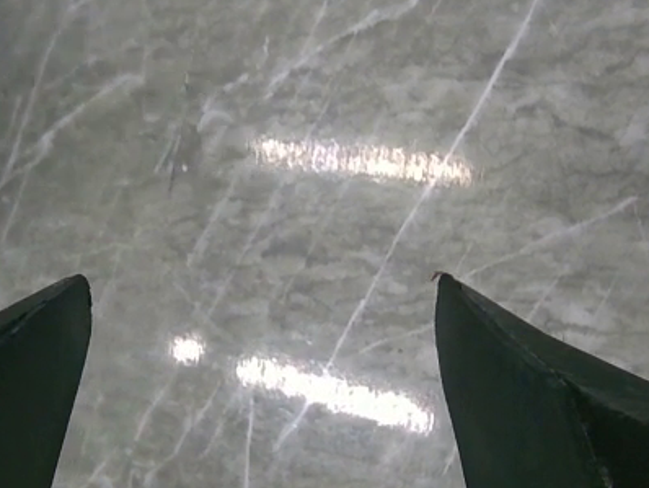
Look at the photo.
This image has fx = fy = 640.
1. Say the depth of the spot at pixel x=437, y=159. Roughly is fine. Don't use digits.
thirty-three centimetres
2. Taking the spot at pixel x=535, y=212 as the reference, how far behind it is the spot at pixel x=251, y=162 in depth? Roughly is fine. Don't use digits.
six centimetres
3. How long would a straight line from the spot at pixel x=582, y=235 to the spot at pixel x=398, y=191 be? Roughly is fine. Don't use digits.
nine centimetres
4. Give an estimate of the distance between the spot at pixel x=535, y=212 and the spot at pixel x=100, y=376. Roughly is fine. Don't use digits.
twenty-eight centimetres
5. Camera distance of the spot at pixel x=100, y=376? Roughly is fine. Don't use digits.
forty-one centimetres
6. How far away does the spot at pixel x=165, y=319 sit from the point where this was shot? Roughly is fine. Don't use digits.
thirty-nine centimetres
7. From the camera, how far is the spot at pixel x=582, y=235? Roughly is fine. Don't use digits.
thirty-one centimetres
8. Along the viewing direction, how far away is the spot at pixel x=398, y=191? Roughly is fine. Don't use digits.
thirty-four centimetres
